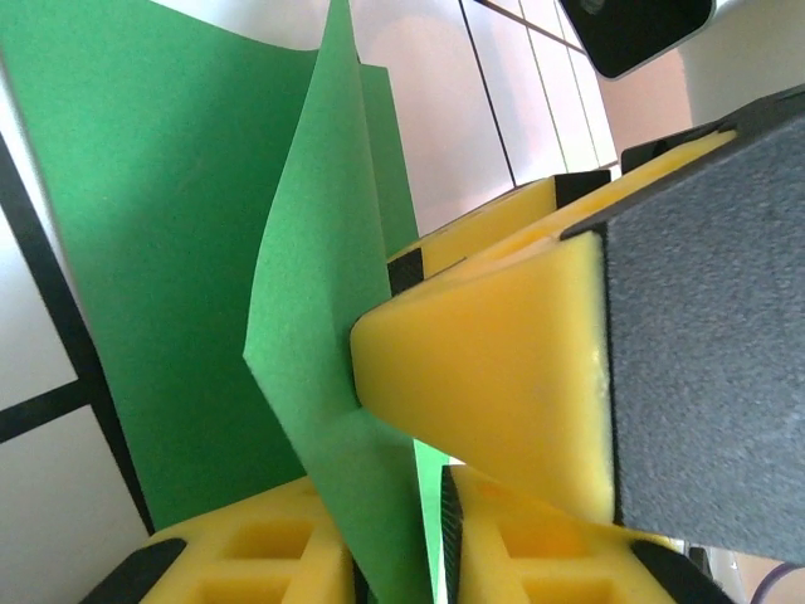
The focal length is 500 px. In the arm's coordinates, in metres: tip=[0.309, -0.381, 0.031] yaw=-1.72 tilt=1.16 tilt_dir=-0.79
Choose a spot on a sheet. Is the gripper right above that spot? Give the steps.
Sheet: at (151, 189)
Spot straight below the gripper: (407, 486)
Error right in the picture: about -0.048 m
Error up in the picture: about 0.048 m
Picture right, in the arm's axes = (cos(yaw), sin(yaw)) = (cos(-1.72), sin(-1.72)) = (-0.149, -0.989)
Picture up, in the arm's axes = (-sin(yaw), cos(yaw)) = (0.989, -0.149)
Move = error right * picture right + error up * picture up = -0.048 * (-0.149, -0.989) + 0.048 * (0.989, -0.149) = (0.055, 0.040) m
New position = tip + move = (0.309, -0.381) + (0.055, 0.040) = (0.364, -0.341) m
Length of the move = sqrt(0.055^2 + 0.040^2) = 0.068 m
Lined up (within 0.02 m)? 0.068 >= 0.02, so no
